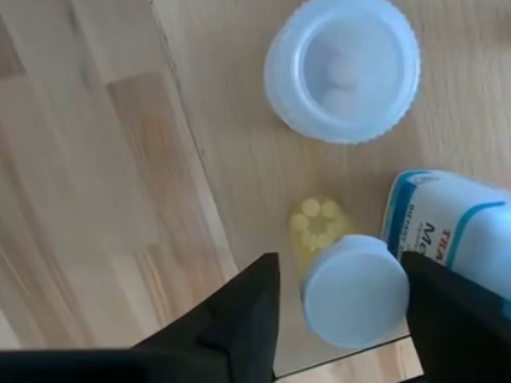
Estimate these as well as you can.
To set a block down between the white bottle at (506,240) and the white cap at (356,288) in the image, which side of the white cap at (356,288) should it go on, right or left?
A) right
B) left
A
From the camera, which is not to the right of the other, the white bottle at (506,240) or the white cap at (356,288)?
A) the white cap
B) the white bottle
A
